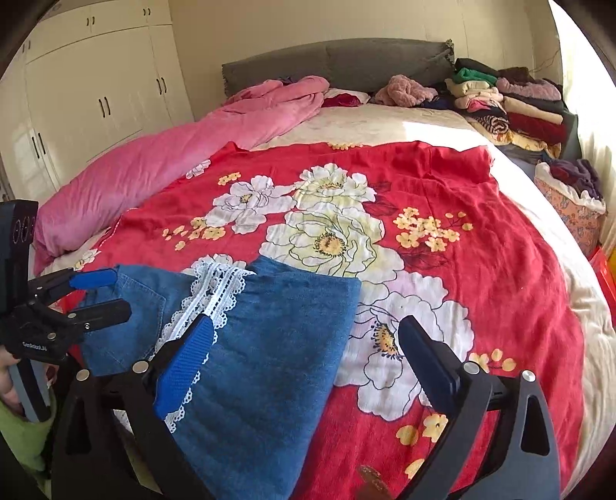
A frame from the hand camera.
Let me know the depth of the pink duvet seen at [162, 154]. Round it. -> 56 centimeters
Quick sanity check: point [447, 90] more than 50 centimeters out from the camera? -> Yes
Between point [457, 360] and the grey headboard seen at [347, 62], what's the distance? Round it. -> 214 centimeters
